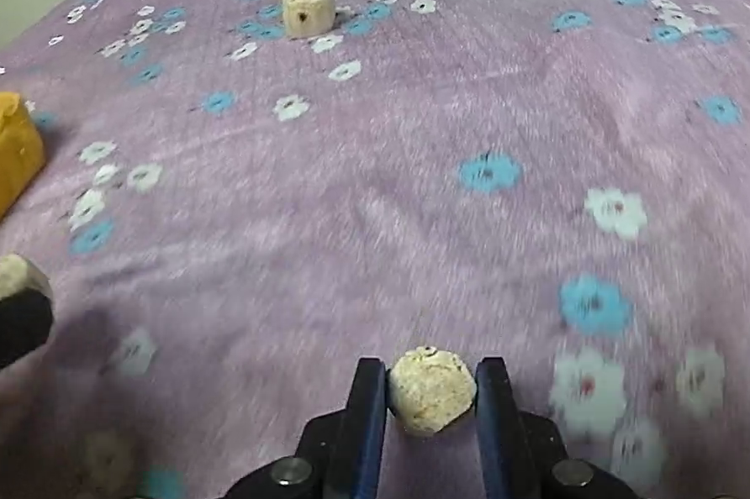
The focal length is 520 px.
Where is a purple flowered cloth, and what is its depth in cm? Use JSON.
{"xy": [588, 140], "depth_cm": 20.1}
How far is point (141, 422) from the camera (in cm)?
13.4
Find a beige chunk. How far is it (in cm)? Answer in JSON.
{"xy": [430, 380], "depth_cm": 11.5}
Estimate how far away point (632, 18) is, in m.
0.257
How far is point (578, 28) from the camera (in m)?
0.238
